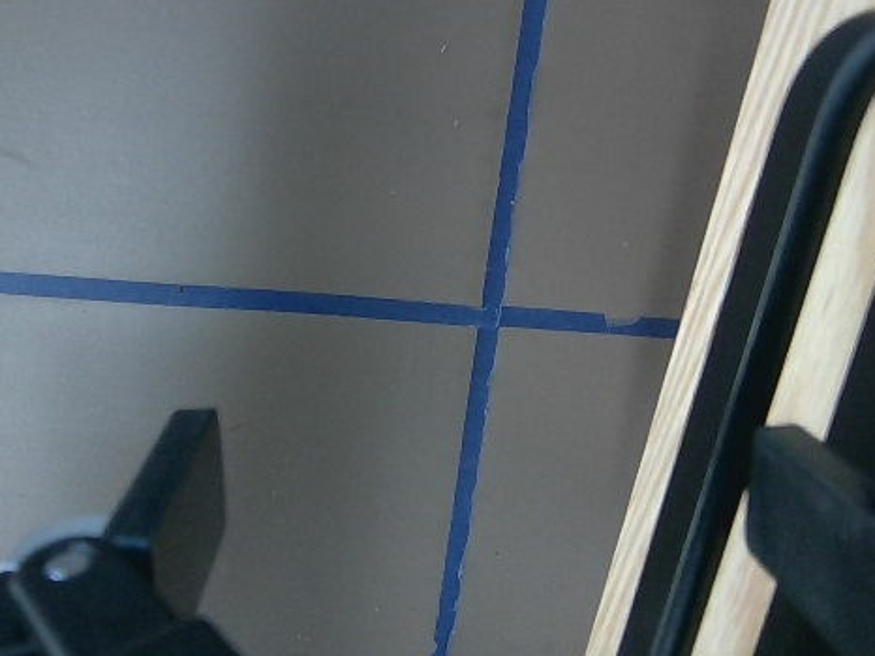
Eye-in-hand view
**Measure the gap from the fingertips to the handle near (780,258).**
Roughly 6.0 cm.

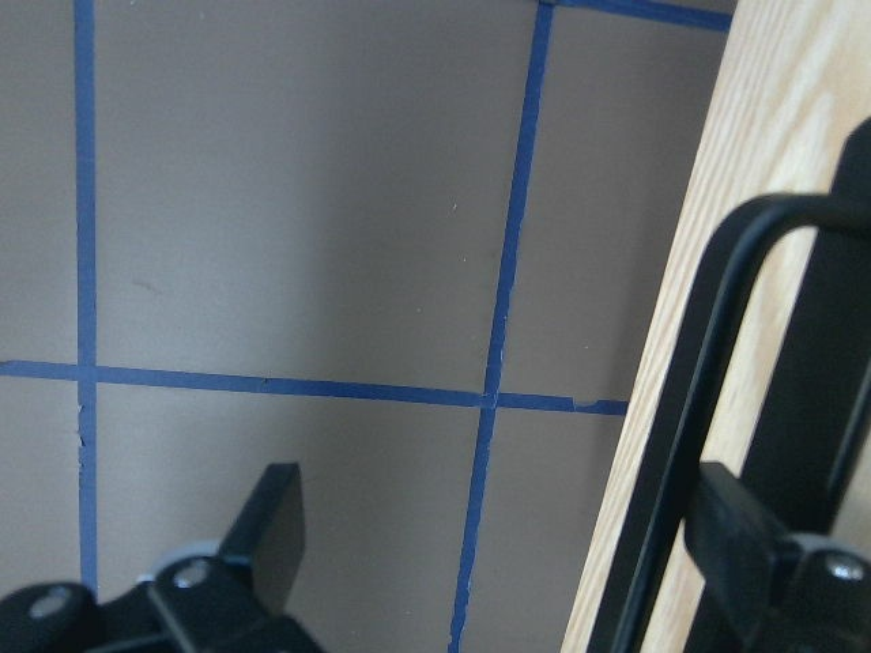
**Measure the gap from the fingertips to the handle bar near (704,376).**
Roughly 5.7 cm.

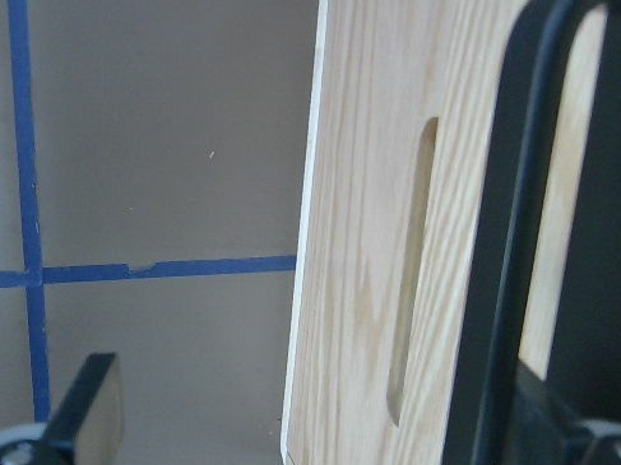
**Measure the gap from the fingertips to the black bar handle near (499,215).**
Roughly 6.7 cm.

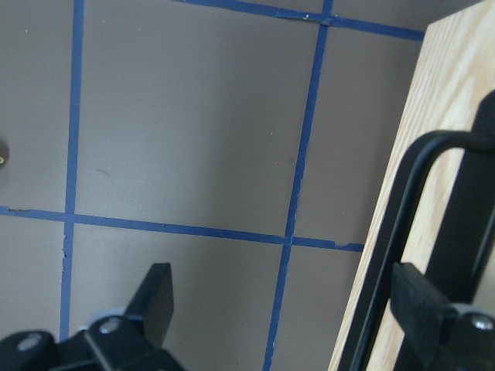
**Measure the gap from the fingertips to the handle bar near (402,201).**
Roughly 5.9 cm.

